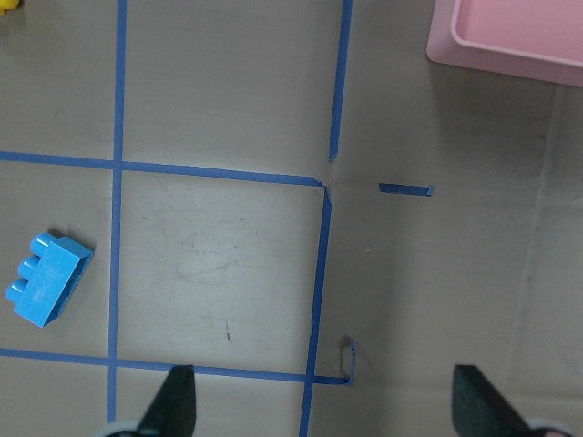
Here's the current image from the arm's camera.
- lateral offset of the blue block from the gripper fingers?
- 28.2 cm left
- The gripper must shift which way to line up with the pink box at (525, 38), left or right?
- right
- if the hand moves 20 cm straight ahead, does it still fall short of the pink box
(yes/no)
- yes
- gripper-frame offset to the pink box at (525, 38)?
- 23.5 cm right, 22.0 cm up, 31.2 cm forward
